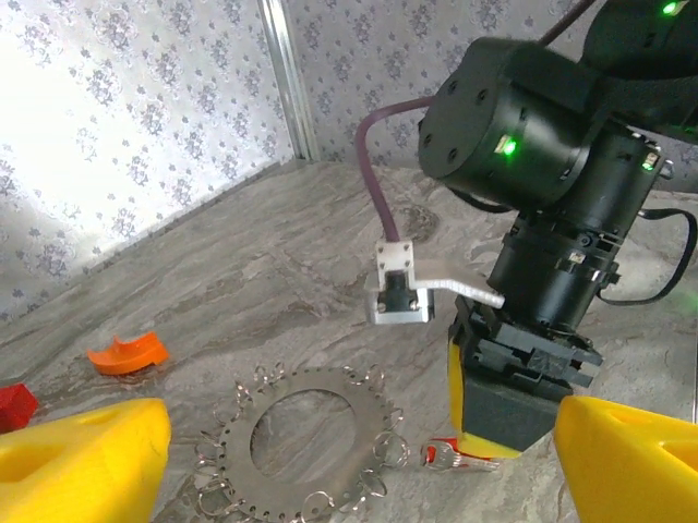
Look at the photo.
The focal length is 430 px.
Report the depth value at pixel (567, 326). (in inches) 8.9
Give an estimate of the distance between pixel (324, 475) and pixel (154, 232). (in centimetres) 56.7
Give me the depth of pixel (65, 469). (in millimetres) 64
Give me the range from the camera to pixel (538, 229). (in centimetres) 22.3
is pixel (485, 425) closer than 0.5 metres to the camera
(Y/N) Y
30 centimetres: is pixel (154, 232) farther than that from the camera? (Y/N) Y
